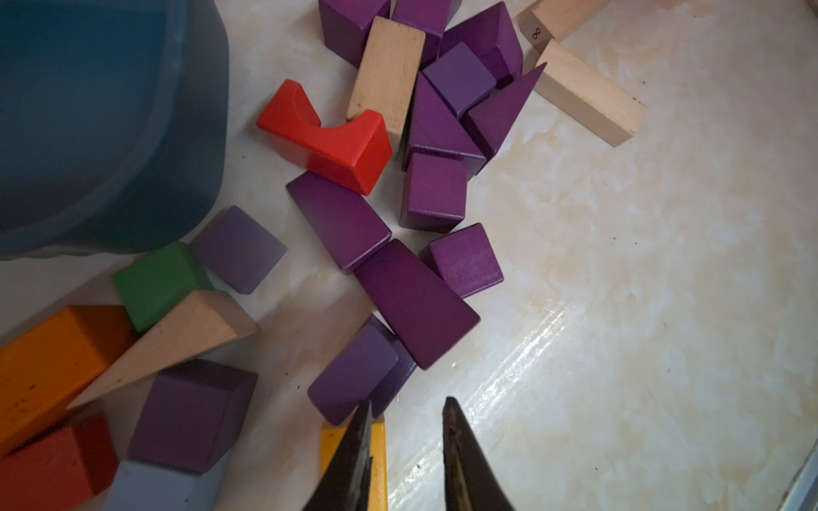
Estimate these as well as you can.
how far forward along the gripper's axis is the purple cube at (237, 249) relative to the finger tips
Use inches. Format: JSON
=> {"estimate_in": 2.4}
Based on the wrist camera, what up or down move of the end effector aligns it with the light-blue block at (149, 486)? Use inches. Format: JSON Count down as positive.
=> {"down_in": 1.3}
I need the approach-axis distance from the fingertips to the orange block at (347, 153). Use inches. Format: JSON
=> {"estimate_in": 2.7}
